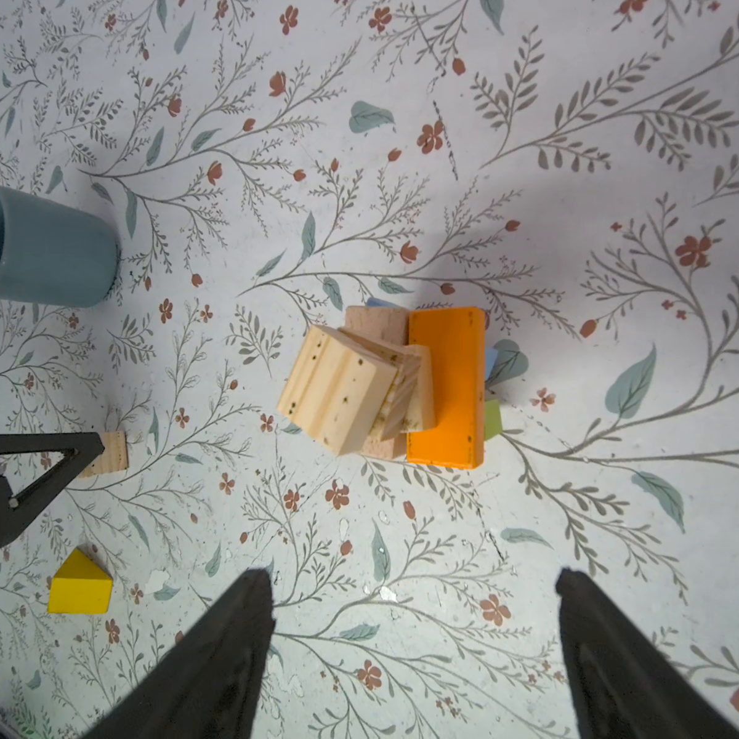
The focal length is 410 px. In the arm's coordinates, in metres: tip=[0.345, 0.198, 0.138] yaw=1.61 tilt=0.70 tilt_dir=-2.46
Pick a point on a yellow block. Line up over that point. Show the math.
Yellow block: pixel (80, 586)
Going straight down, the gripper lands at: (522, 485)
Error right in the image ≈ -0.348 m
Error up in the image ≈ -0.101 m
Image right, in the arm's axes = (cos(yaw), sin(yaw)) = (cos(1.61), sin(1.61)) = (-0.039, 0.999)
Image up, in the arm's axes = (-sin(yaw), cos(yaw)) = (-0.999, -0.039)
Move = error right × image right + error up × image up = -0.348 × (-0.039, 0.999) + (-0.101) × (-0.999, -0.039) = (0.114, -0.344) m
Goal = tip + move = (0.345, 0.198) + (0.114, -0.344) = (0.459, -0.146) m
Length of the move = √(0.114² + (-0.344)²) = 0.362 m
Already lined up (within 0.02 m)? 0.362 ≥ 0.02, so no
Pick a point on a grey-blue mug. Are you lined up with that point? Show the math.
Grey-blue mug: pixel (39, 252)
Going straight down, the gripper lands at: (522, 485)
Error right in the image ≈ -0.324 m
Error up in the image ≈ 0.138 m
Image right, in the arm's axes = (cos(yaw), sin(yaw)) = (cos(1.61), sin(1.61)) = (-0.039, 0.999)
Image up, in the arm's axes = (-sin(yaw), cos(yaw)) = (-0.999, -0.039)
Move = error right × image right + error up × image up = -0.324 × (-0.039, 0.999) + 0.138 × (-0.999, -0.039) = (-0.125, -0.329) m
Goal = tip + move = (0.345, 0.198) + (-0.125, -0.329) = (0.220, -0.131) m
Length of the move = √((-0.125)² + (-0.329)²) = 0.352 m
Lined up (within 0.02 m)? 0.352 ≥ 0.02, so no
